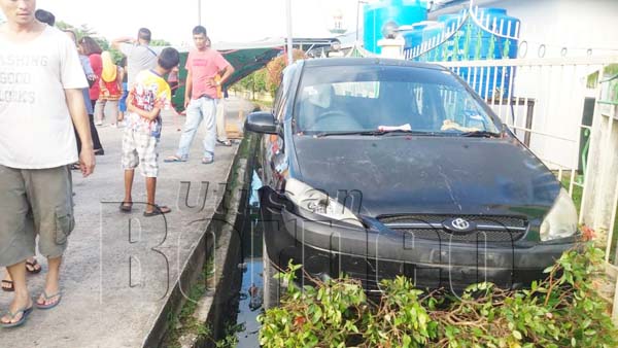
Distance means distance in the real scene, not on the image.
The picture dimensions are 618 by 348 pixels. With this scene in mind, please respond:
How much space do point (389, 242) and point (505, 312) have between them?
602 millimetres

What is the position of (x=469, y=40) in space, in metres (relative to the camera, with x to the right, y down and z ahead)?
(2.49, -2.08, 7.77)

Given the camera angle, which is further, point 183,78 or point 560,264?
point 183,78

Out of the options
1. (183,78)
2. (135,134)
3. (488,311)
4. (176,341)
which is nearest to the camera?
(488,311)

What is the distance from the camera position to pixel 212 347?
3309mm

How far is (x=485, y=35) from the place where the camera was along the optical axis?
7.73 meters

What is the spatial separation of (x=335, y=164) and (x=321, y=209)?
384 millimetres

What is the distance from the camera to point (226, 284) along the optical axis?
414 centimetres

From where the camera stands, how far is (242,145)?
9.06 meters

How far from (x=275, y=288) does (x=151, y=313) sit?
2.38 feet

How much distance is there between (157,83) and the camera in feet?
15.1

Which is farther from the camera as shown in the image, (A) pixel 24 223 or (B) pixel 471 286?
(A) pixel 24 223

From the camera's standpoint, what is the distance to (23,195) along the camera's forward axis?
2.87 meters

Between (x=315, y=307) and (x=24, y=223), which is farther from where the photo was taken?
(x=24, y=223)

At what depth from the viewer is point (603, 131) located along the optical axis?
375cm

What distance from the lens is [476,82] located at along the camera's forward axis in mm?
7066

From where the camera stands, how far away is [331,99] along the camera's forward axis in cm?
379

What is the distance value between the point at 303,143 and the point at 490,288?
1.43 metres

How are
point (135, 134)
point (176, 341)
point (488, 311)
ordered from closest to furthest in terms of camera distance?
1. point (488, 311)
2. point (176, 341)
3. point (135, 134)

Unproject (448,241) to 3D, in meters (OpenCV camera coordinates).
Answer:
(0.69, 0.33, 2.47)

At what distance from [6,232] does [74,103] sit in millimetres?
819

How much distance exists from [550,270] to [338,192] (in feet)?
3.59

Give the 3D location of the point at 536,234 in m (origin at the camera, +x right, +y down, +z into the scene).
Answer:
(1.17, 0.31, 2.57)
